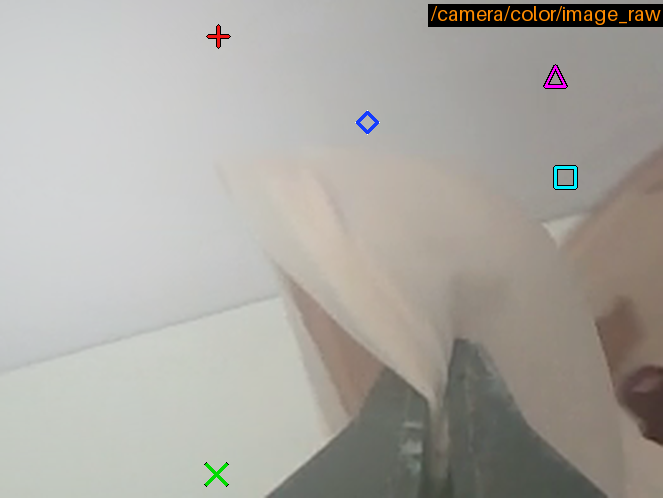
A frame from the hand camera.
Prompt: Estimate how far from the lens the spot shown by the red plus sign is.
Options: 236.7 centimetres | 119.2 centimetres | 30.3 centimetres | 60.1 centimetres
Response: 60.1 centimetres

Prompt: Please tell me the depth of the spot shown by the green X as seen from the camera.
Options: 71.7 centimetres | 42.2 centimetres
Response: 71.7 centimetres

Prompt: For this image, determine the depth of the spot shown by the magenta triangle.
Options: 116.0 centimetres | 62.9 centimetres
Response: 62.9 centimetres

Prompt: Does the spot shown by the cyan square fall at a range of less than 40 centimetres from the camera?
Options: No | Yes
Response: No

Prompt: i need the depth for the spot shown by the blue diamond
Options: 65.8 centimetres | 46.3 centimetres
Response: 65.8 centimetres

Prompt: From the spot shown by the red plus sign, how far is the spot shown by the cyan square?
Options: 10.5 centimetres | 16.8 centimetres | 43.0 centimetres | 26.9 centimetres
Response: 26.9 centimetres

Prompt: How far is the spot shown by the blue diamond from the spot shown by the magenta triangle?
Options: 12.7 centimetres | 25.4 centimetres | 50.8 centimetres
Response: 12.7 centimetres

